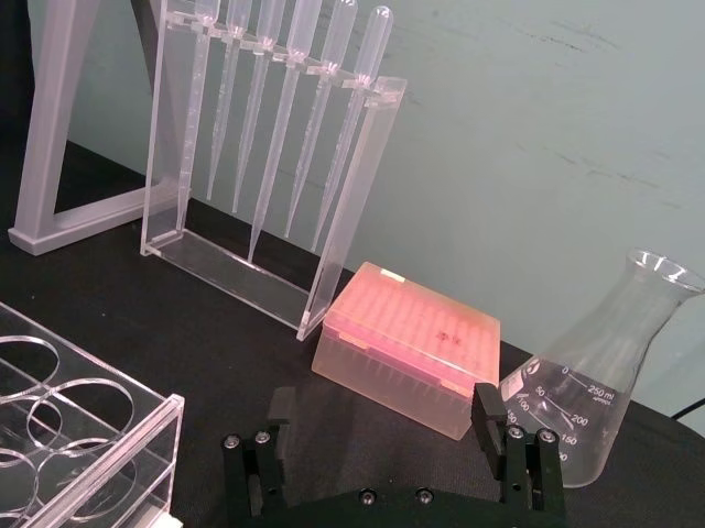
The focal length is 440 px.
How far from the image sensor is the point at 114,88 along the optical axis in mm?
784

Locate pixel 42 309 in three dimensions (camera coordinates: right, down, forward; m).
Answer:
(-0.198, 0.029, 0.276)

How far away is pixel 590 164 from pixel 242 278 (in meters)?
0.511

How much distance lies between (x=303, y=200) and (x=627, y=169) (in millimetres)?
488

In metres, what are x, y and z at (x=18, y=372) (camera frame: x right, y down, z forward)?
(-0.176, 0.057, 0.226)

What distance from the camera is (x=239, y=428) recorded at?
0.249 meters

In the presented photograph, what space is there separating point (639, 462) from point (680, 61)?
18.94 inches

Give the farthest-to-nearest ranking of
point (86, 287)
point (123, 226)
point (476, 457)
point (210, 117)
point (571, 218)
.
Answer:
point (210, 117)
point (571, 218)
point (123, 226)
point (86, 287)
point (476, 457)

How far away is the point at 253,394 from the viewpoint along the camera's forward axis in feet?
0.891

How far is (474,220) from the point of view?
2.232ft

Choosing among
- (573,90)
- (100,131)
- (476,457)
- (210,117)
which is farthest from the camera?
(100,131)

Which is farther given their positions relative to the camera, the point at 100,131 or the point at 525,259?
the point at 100,131

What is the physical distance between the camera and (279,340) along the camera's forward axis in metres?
0.318

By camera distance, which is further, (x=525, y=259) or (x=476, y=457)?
(x=525, y=259)

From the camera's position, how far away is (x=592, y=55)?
54.8cm

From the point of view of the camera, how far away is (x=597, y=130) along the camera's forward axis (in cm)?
58.1

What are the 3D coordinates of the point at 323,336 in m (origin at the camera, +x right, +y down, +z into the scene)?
(-0.019, 0.047, 0.287)

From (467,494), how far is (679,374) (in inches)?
24.41

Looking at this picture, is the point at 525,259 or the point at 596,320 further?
the point at 525,259

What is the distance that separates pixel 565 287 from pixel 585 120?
0.252 metres

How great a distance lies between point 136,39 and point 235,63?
1.956 feet

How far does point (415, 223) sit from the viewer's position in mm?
710

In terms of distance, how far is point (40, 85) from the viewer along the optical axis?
0.277 metres
